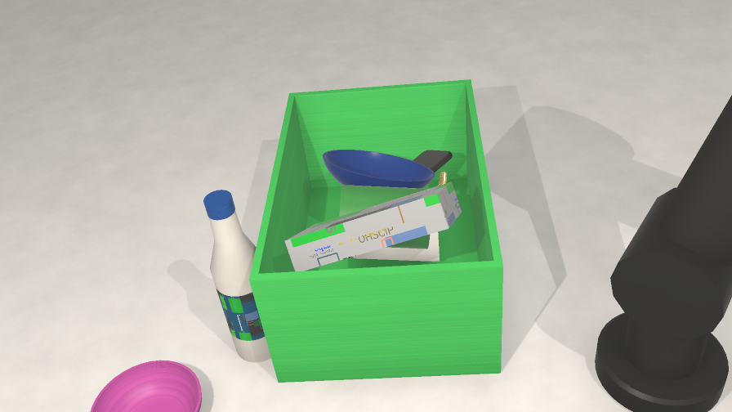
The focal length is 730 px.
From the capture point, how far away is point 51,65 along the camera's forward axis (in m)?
1.592

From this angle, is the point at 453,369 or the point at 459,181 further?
the point at 459,181

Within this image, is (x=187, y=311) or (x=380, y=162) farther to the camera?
(x=380, y=162)

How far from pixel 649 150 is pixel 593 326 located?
0.389 metres

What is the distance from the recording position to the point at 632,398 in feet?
2.499

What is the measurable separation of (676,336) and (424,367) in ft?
0.899

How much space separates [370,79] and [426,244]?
610mm

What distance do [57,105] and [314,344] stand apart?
0.916m

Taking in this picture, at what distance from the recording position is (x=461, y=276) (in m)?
0.739

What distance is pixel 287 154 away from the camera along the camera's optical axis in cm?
96.0

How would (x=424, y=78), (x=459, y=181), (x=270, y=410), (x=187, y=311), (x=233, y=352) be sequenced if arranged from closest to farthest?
(x=270, y=410)
(x=233, y=352)
(x=187, y=311)
(x=459, y=181)
(x=424, y=78)

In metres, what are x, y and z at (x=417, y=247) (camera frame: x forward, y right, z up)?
(0.874, 0.061, -0.050)

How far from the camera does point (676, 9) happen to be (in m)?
1.499

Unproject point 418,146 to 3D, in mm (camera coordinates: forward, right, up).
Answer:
(1087, 79, 89)

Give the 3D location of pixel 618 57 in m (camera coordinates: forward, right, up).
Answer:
(1.369, 0.476, 0.280)

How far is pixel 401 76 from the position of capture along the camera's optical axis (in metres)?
1.397

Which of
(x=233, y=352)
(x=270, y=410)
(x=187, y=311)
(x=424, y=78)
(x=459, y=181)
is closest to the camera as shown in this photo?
(x=270, y=410)

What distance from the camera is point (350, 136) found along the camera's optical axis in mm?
1079

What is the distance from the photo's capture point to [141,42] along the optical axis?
1.641 metres

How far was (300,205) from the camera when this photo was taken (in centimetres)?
102.9

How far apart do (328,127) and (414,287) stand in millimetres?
392

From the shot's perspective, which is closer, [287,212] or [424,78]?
[287,212]

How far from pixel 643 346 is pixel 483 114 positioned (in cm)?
60.2
